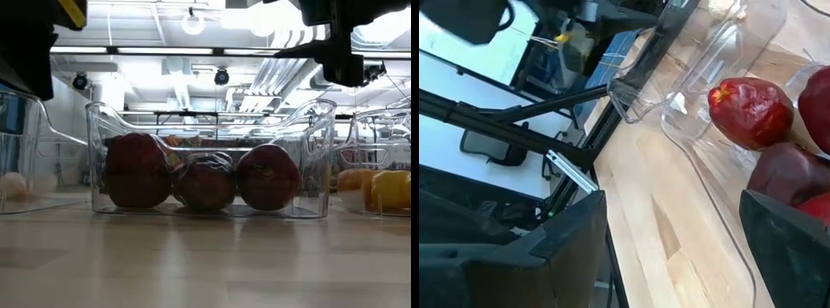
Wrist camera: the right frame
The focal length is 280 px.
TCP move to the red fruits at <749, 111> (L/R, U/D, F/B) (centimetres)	8 right / 0 up / 16 forward
